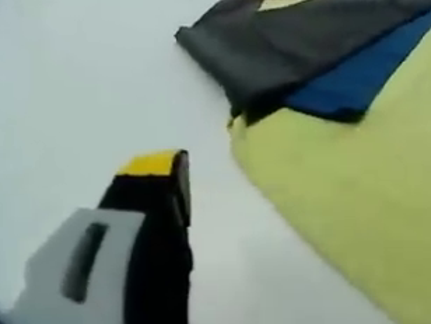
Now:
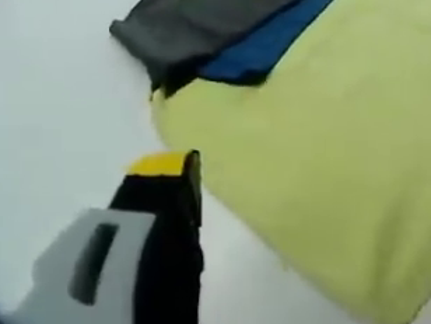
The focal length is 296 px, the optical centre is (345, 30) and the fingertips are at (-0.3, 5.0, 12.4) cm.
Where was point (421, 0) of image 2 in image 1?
out of view
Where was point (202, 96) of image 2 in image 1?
[290, 129]
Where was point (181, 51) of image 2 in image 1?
[263, 74]
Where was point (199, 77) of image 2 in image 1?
[285, 107]
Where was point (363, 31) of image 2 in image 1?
out of view
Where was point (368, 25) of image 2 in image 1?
out of view
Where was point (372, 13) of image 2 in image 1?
out of view
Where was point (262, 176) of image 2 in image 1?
[358, 223]
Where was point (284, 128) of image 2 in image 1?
[383, 174]
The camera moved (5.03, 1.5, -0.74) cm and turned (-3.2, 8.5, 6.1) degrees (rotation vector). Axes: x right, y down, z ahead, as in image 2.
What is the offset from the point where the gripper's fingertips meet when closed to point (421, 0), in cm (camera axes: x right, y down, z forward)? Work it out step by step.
In image 1: out of view, so can't triangulate
Depth by eye ≈ 34.0 cm
Right of the camera ≈ 9.0 cm
Down from the camera ≈ -3.5 cm
From the fingertips = (right, down, depth) - fingertips = (9.0, -3.5, 34.0) - (-0.3, 5.0, 12.4) = (9.3, -8.5, 21.6) cm
Between the fingers? no
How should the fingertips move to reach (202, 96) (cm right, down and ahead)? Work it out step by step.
In image 1: (290, 129)
Lens distortion: too large to triangulate
Depth by eye ≈ 21.6 cm
Right of the camera ≈ -11.7 cm
Down from the camera ≈ 5.3 cm
From the fingertips = (right, down, depth) - fingertips = (-11.7, 5.3, 21.6) - (-0.3, 5.0, 12.4) = (-11.4, 0.3, 9.2) cm
Between the fingers? no
